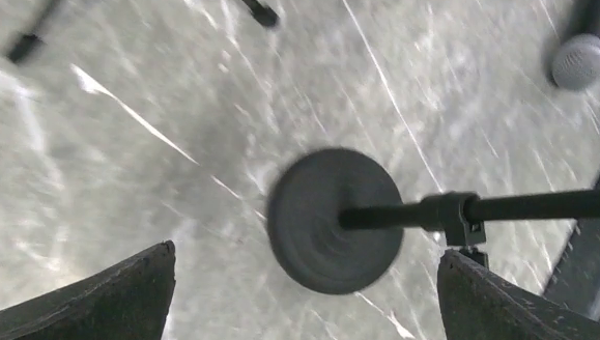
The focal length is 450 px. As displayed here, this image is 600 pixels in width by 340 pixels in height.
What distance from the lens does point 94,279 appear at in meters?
0.108

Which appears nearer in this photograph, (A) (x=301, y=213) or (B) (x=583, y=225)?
(A) (x=301, y=213)

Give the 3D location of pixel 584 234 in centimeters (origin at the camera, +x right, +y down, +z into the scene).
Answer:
(30.2, 6.8, 45.2)

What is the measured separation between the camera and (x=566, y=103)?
18.50 inches

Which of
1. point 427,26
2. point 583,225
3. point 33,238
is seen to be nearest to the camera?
point 33,238

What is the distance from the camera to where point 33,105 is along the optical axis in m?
0.297

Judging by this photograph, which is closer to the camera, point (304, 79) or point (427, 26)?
point (304, 79)

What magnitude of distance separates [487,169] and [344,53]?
17.5 centimetres

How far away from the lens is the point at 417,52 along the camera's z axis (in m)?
0.409

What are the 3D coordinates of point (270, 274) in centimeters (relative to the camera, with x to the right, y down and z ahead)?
(-2.1, 7.8, 33.3)

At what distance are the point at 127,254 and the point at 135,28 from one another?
157mm

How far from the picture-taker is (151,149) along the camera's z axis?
0.318 m

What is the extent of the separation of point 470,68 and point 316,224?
0.224 m

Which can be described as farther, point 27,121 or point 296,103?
point 296,103

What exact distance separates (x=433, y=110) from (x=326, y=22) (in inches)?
4.84

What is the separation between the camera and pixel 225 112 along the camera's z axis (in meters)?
0.339

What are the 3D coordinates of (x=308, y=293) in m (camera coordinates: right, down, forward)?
(0.007, 0.096, 0.340)

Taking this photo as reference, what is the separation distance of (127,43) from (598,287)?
499 mm

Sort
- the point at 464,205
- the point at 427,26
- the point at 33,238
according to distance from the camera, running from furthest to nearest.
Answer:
the point at 427,26
the point at 33,238
the point at 464,205

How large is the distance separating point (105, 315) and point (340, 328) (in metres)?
0.272

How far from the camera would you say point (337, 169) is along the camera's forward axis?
1.153 ft

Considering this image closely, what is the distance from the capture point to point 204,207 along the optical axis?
12.74 inches

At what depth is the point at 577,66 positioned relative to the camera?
0.439m
